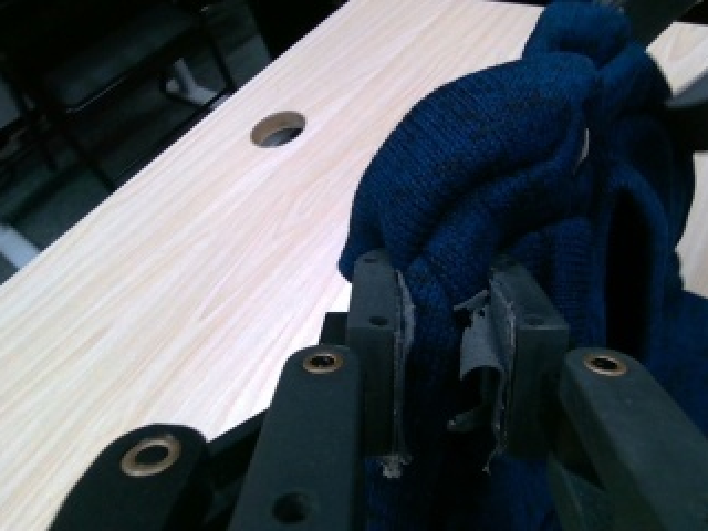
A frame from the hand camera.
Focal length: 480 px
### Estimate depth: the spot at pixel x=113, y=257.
0.371 m

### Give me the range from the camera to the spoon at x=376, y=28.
not in frame

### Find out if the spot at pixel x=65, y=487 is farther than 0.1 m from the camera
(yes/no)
yes

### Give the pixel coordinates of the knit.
x=501, y=167

